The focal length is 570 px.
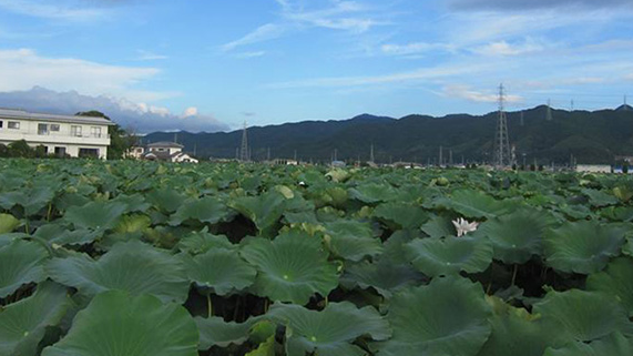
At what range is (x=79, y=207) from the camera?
256cm

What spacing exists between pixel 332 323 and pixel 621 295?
788 mm

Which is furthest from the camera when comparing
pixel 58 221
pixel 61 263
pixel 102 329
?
pixel 58 221

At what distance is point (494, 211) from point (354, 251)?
102 centimetres

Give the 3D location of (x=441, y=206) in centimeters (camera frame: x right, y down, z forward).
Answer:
(57, 13, 262)

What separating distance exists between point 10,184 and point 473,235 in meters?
3.62

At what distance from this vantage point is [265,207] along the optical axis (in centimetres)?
253

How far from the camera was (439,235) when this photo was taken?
2.21 meters

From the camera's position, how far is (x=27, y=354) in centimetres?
108

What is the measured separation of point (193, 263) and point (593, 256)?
117 centimetres

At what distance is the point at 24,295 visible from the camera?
1.81 meters

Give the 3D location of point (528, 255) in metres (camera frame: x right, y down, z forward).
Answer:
(0.67, 0.25, 1.85)

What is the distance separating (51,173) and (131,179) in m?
1.40

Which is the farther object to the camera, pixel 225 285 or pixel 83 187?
pixel 83 187

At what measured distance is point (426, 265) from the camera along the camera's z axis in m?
1.65

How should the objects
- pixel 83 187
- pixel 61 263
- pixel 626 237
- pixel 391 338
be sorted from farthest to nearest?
pixel 83 187
pixel 626 237
pixel 61 263
pixel 391 338

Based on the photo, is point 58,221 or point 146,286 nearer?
point 146,286

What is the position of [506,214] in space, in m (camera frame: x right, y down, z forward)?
(0.74, 0.14, 2.26)

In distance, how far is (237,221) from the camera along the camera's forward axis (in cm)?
280

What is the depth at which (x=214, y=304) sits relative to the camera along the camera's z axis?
5.33 ft

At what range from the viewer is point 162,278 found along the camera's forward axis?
141 centimetres

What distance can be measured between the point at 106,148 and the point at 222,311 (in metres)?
60.0

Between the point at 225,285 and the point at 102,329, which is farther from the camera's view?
the point at 225,285
